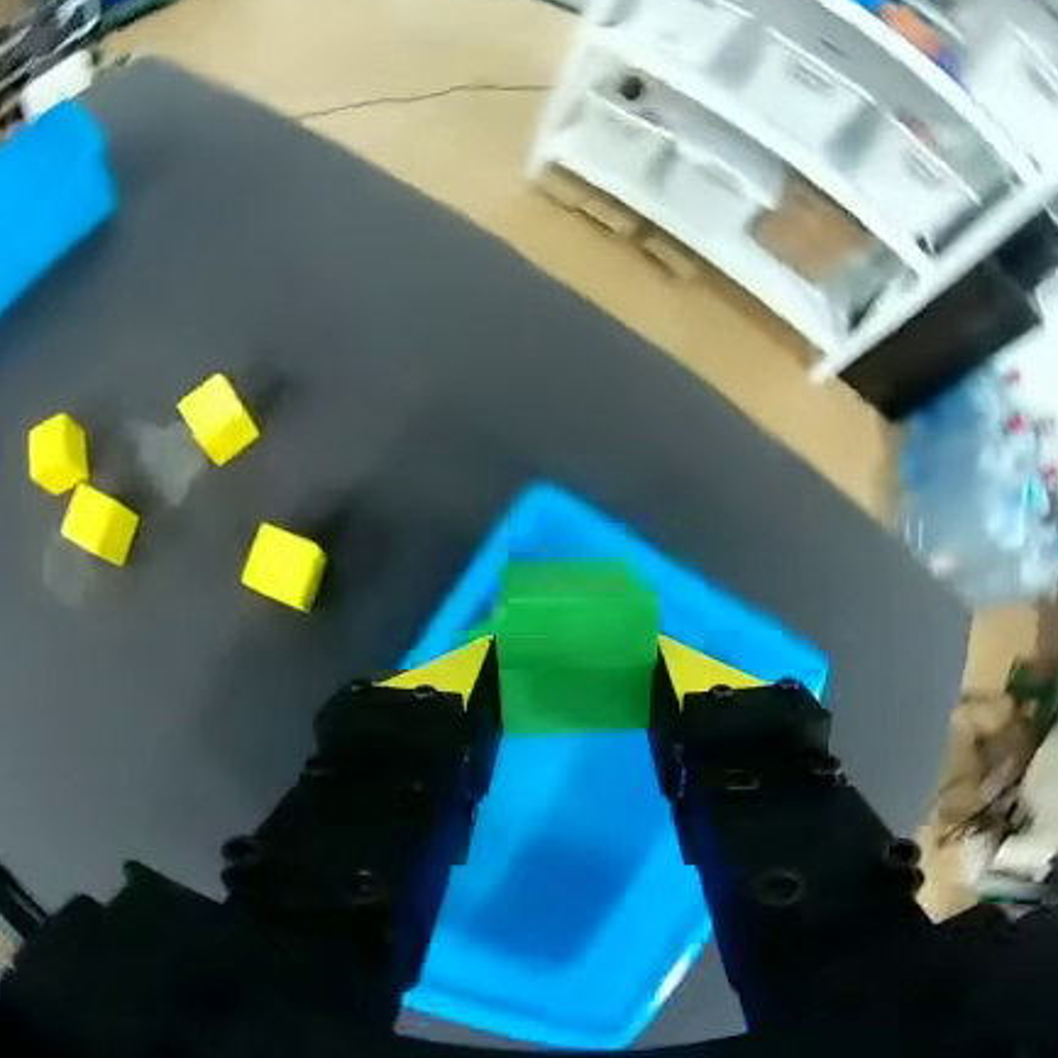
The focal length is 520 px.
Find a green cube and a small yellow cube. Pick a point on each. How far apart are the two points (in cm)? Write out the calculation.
Green cube: pixel (572, 626), depth ≈ 10.3 cm
Small yellow cube: pixel (221, 423), depth ≈ 20.9 cm
Difference across the image ≈ 18.9 cm
Depth difference = 20.9 - 10.3 = 10.6 cm
Total distance = √(difference across the image² + depth difference²) = √(18.9² + 10.6²) = 21.7 cm
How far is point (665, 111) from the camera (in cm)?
111.5
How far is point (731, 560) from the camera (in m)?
0.305
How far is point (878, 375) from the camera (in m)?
1.422
